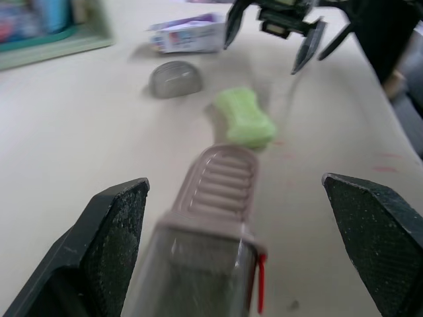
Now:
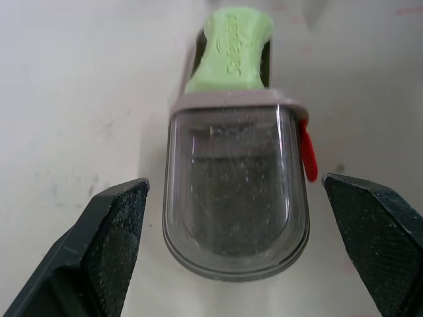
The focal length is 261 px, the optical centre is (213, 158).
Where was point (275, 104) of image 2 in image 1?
[238, 238]
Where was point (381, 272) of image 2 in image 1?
on the gripper
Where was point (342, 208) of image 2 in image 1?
on the gripper
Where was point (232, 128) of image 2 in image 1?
[201, 250]
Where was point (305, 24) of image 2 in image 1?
[292, 160]
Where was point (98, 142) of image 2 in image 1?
hidden
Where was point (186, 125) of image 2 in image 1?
[166, 239]
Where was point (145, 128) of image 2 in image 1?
hidden
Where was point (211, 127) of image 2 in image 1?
[186, 246]
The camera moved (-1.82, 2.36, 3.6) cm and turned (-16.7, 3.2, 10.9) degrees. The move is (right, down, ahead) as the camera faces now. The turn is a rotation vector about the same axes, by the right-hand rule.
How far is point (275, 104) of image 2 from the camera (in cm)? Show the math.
Match in image 1: (238, 238)
Lens distortion: small
Without the rotation = (238, 238) rotated by (16.7, -3.2, -10.9) degrees = (230, 155)
Shift in y = 155 - 104 = 51 px
Pixels from centre = 155 - 158 = -3 px
Depth = (focal length * move down - pixels from centre * move ahead) / shift = (261 * 2.36 - (-3) * 3.6) / 51 = (615.96 - (-10.8)) / 51 = 626.76 / 51 = 12.3 cm
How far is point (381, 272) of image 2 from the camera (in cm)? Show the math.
Match in image 1: it moves with the camera, so can't triangulate
Depth: about 6.9 cm
